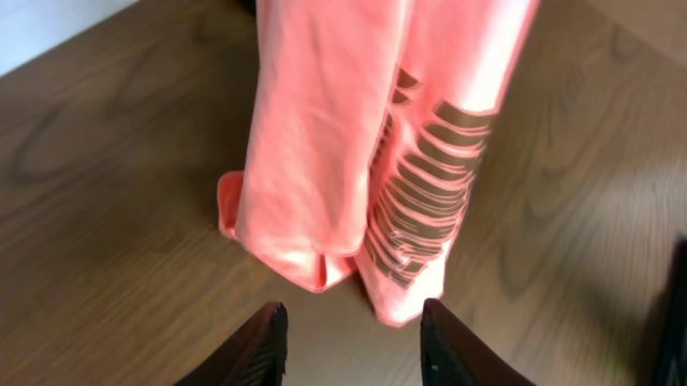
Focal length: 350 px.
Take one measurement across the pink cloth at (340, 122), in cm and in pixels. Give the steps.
Real span ≈ 12.3 cm
Edge pixels: (256, 95), (476, 166)
Span in pixels = √((476 - 256)² + (166 - 95)²) = 231 px
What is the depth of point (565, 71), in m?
0.547
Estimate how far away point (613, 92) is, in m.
0.552
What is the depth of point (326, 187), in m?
0.216
